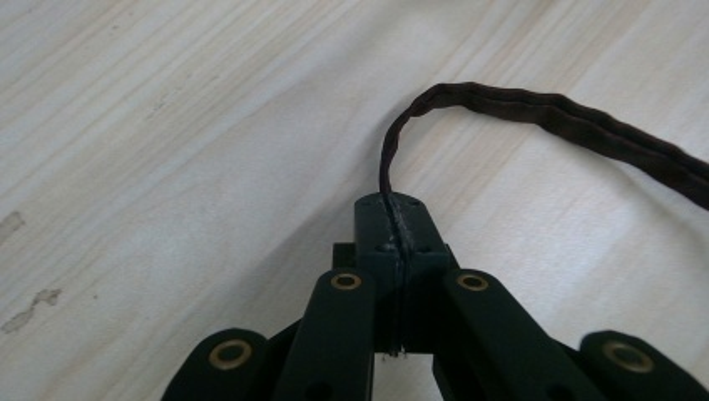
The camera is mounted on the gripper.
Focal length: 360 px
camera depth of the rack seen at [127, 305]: No rack in view.
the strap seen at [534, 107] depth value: 12.1 centimeters.
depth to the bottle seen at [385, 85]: Not found.
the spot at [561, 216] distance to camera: 11.7 centimeters.
